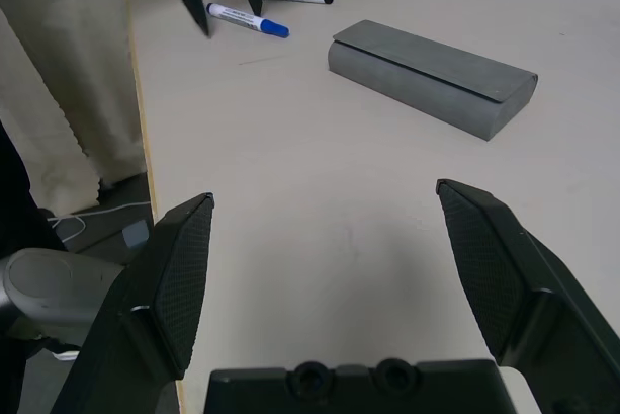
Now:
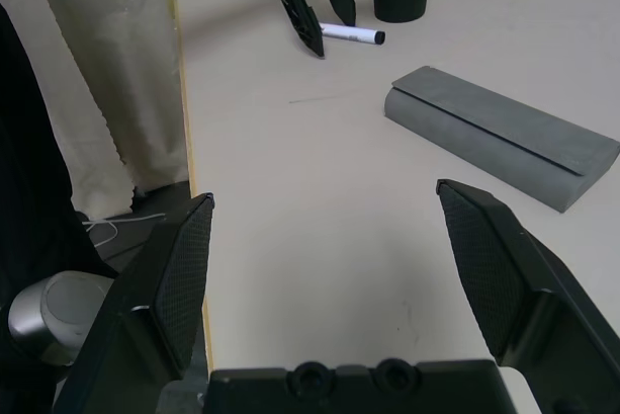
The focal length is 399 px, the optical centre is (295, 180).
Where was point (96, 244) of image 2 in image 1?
[63, 239]
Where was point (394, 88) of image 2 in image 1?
[336, 41]
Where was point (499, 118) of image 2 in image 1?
[430, 61]
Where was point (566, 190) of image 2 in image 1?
[490, 118]
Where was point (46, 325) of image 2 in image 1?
[10, 300]
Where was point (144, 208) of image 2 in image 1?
[111, 199]
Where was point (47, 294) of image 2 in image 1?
[9, 270]
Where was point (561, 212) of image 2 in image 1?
[487, 140]
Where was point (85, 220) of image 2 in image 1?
[50, 216]
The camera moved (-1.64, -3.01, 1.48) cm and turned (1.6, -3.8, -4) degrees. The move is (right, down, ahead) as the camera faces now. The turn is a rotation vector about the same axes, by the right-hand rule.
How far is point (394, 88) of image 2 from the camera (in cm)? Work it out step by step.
In image 1: (336, 41)
Lens distortion: small
Without the rotation = (336, 41) rotated by (-1.6, 3.8, 4) degrees = (372, 56)
Shift in y = 56 - 88 = -32 px
Pixels from centre = 56 - 180 = -124 px
Depth = (focal length * move down - pixels from centre * move ahead) / shift = (399 * (-3.01) - (-124) * 1.48) / (-32) = (-1200.99 - (-183.52)) / (-32) = -1017.47 / (-32) = 31.8 cm
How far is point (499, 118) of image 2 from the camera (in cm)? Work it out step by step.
In image 1: (430, 61)
Lens distortion: small
Without the rotation = (430, 61) rotated by (-1.6, 3.8, 4) degrees = (467, 81)
Shift in y = 81 - 118 = -37 px
Pixels from centre = 81 - 180 = -99 px
Depth = (focal length * move down - pixels from centre * move ahead) / shift = (399 * (-3.01) - (-99) * 1.48) / (-37) = (-1200.99 - (-146.52)) / (-37) = -1054.47 / (-37) = 28.5 cm
